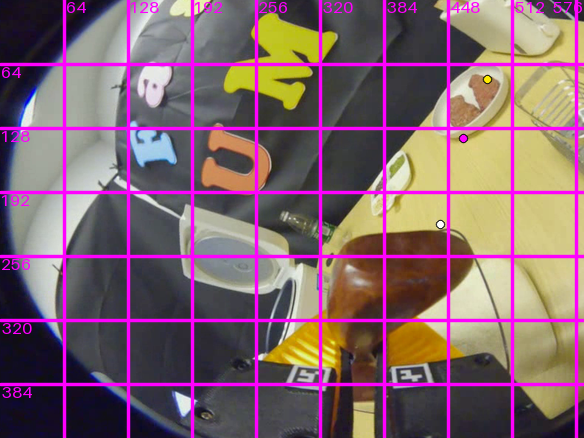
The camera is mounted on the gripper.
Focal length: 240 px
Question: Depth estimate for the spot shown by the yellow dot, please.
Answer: The estimated depth of the spot shown by the yellow dot from the camera is 25.5 cm.

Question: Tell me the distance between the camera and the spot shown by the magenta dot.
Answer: The distance from the camera to the spot shown by the magenta dot is 32.0 cm.

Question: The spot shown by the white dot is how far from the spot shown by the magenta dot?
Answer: The Euclidean distance from the spot shown by the magenta dot to the spot shown by the white dot measures 19.2 cm.

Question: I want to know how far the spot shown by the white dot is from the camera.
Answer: The spot shown by the white dot sits 32.0 cm from the camera.

